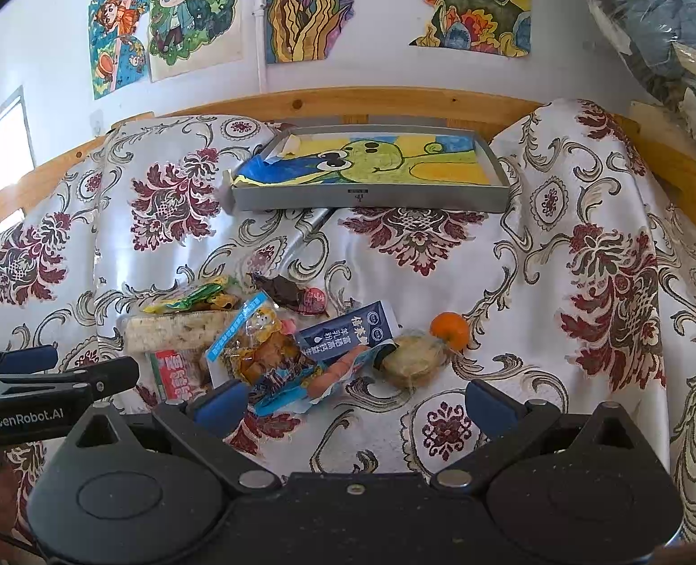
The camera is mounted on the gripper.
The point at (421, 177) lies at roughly 0.458 meters from the camera.
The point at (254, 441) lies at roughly 0.231 meters from the camera.
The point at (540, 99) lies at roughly 0.522 meters from the camera.
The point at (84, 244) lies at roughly 0.376 meters from the camera.
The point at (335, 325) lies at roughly 0.299 meters from the camera.
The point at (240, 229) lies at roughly 0.447 meters from the camera.
